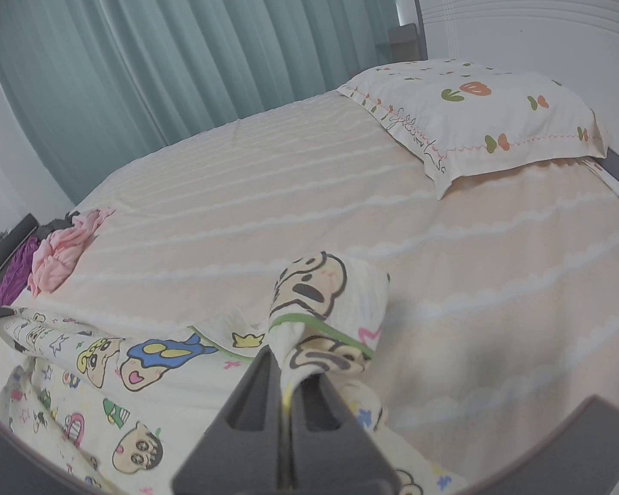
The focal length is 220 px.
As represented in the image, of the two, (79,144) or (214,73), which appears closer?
(214,73)

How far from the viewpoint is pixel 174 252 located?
0.300 meters

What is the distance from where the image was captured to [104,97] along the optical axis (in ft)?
3.141

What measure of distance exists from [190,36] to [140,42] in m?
0.359

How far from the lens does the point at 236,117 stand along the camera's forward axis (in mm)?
1214

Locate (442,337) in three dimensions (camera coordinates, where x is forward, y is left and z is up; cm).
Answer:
(15.2, -10.1, -6.8)

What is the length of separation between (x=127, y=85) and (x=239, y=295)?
1740 millimetres

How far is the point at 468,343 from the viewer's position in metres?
0.144

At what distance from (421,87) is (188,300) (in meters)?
0.487

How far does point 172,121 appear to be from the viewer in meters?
1.177

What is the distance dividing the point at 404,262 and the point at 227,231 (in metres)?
0.232

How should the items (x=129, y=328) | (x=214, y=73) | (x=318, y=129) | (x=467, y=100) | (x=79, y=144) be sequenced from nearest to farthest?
(x=129, y=328) < (x=467, y=100) < (x=318, y=129) < (x=214, y=73) < (x=79, y=144)

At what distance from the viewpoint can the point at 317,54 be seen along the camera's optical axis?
3.284 ft

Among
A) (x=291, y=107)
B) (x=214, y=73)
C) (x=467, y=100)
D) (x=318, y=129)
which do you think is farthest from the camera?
(x=214, y=73)

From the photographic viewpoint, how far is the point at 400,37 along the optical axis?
2.626ft

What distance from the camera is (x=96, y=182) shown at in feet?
4.689

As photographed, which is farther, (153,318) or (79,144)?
(79,144)

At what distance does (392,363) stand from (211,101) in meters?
1.530

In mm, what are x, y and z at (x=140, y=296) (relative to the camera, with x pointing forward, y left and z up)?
(247, 225, -71)

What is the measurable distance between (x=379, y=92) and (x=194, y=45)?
119.7 centimetres

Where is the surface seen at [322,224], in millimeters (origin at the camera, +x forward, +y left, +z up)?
(270, -16, 28)

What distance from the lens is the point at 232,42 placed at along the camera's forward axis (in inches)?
35.19

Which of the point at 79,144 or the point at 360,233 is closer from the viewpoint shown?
the point at 360,233
